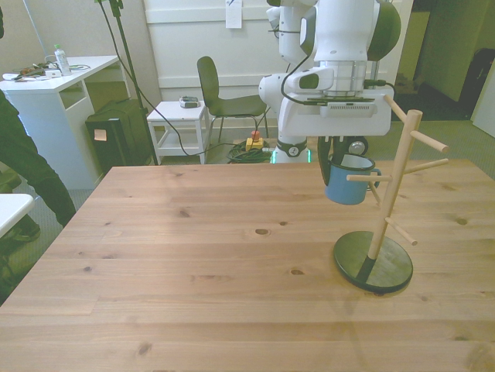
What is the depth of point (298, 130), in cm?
54.4
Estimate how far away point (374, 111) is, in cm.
53.7
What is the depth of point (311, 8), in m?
0.53
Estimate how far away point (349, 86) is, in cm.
49.5
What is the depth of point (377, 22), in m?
0.54
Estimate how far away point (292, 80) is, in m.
0.50
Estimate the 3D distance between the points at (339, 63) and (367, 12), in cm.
8.1
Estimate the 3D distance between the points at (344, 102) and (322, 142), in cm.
7.9
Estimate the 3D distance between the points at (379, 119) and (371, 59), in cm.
13.2
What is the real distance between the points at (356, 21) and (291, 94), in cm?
14.1
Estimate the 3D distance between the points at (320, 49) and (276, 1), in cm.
46.6
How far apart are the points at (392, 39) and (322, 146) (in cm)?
22.6
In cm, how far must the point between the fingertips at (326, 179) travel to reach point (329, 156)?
5.1
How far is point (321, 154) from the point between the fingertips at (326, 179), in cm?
5.6
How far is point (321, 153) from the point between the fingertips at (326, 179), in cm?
5.7
